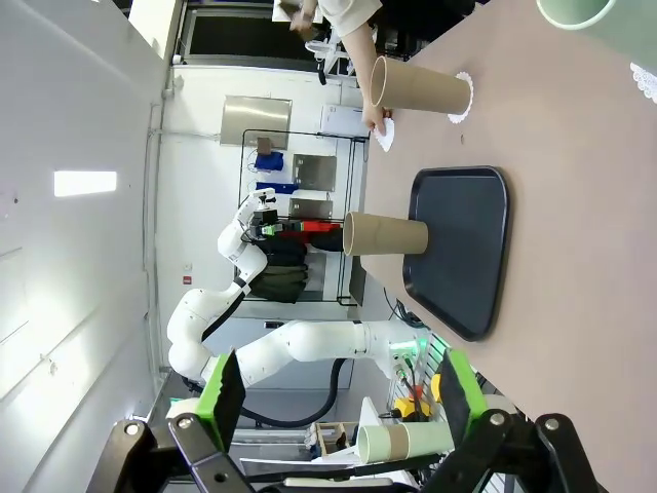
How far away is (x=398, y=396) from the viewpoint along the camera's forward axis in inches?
44.33

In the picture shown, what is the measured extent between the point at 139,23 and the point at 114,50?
44.74 inches

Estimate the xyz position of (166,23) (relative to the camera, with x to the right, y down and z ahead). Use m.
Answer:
(-1.790, -2.563, 3.184)

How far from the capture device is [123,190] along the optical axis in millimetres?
3138

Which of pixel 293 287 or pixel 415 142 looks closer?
pixel 415 142

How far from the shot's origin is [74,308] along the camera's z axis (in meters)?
2.32

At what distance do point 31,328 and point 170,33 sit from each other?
337.6cm

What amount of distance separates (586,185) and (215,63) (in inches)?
181.32

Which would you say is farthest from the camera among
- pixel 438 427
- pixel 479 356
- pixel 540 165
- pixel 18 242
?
pixel 18 242

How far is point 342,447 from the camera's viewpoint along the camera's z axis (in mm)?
3269

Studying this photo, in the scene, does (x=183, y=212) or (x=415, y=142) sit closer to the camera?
(x=415, y=142)

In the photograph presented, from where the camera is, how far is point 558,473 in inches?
2.76

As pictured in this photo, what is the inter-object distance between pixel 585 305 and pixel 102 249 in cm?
334.6

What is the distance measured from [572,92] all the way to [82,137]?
2.96 m

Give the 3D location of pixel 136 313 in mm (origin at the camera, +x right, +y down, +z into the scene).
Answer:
(-2082, 587, 3557)

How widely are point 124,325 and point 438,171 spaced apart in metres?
3.54

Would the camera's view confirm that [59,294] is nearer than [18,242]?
No

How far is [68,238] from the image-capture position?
2203 millimetres

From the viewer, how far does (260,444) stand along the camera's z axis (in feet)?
11.42

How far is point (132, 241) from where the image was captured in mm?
3484

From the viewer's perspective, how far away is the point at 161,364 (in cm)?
446.3

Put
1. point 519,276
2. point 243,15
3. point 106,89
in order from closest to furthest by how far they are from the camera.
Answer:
point 519,276 → point 106,89 → point 243,15

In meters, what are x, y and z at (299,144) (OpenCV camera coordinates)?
(-0.377, -1.345, 4.218)
